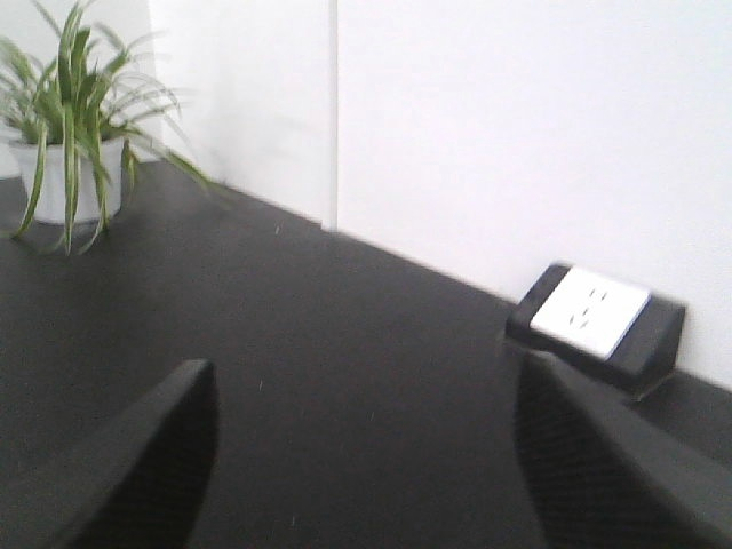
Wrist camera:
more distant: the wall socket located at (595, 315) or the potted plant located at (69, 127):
the potted plant
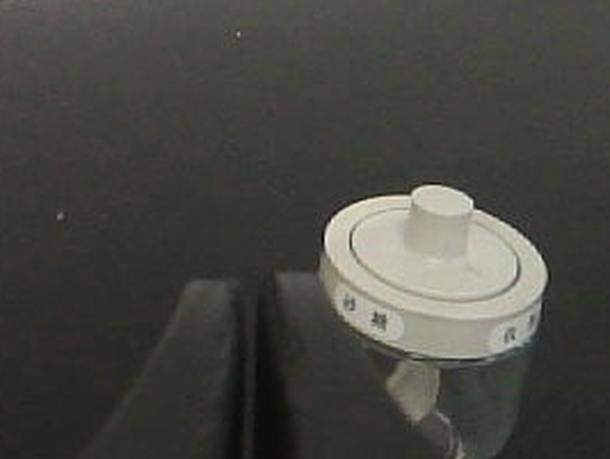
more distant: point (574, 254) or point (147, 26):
point (147, 26)
